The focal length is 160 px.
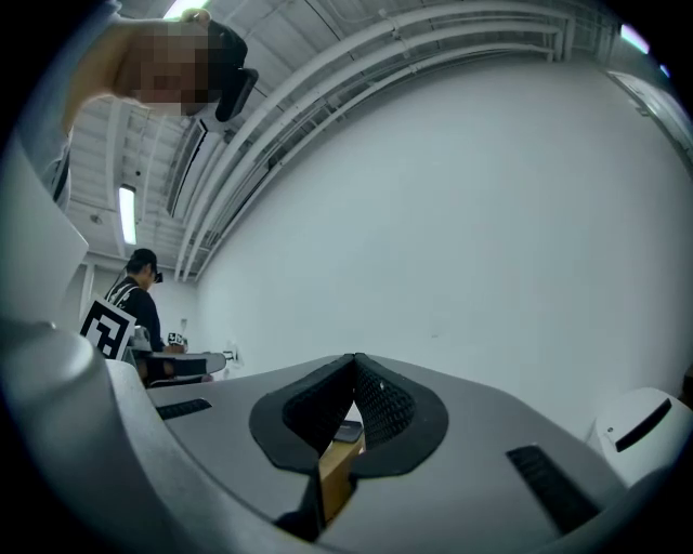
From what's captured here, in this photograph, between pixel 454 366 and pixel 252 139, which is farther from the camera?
pixel 252 139

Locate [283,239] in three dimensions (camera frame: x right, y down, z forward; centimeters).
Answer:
(-50.4, -26.4, 111.8)

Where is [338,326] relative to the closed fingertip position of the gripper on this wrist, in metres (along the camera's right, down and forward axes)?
(-0.061, 0.185, 0.646)

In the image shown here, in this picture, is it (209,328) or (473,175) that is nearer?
(473,175)

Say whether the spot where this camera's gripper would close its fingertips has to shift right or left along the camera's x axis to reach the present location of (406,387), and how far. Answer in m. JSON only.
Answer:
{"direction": "right", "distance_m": 0.032}

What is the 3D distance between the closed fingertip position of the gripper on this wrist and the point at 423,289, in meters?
0.552

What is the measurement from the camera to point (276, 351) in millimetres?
963

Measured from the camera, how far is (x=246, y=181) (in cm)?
133.4

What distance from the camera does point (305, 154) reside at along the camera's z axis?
4.055ft

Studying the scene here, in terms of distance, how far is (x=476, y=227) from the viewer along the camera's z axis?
0.513 meters

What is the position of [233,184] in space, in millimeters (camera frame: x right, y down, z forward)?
(-1119, -860, 1215)

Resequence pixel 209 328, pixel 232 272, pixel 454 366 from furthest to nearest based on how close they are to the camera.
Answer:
pixel 209 328
pixel 232 272
pixel 454 366

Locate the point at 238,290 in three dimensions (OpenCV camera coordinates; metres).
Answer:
(-1.098, 0.141, 1.388)

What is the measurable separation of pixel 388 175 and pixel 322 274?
62.4 cm

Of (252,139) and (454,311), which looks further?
(252,139)

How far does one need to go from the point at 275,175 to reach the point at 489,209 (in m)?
1.827

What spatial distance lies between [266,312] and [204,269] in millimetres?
2429

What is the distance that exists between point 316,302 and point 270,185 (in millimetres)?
1420

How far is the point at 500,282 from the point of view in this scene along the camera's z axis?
444 mm

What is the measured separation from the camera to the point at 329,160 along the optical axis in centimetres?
103.0

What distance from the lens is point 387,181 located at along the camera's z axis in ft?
2.473

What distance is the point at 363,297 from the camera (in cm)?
71.2

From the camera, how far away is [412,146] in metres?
0.713

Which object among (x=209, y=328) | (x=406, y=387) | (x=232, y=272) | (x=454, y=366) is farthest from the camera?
(x=209, y=328)

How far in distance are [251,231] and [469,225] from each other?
5.716 feet

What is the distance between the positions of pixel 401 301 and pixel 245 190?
6.048 ft

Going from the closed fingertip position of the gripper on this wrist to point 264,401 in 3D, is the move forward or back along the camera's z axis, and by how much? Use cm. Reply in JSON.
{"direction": "back", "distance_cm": 5.3}
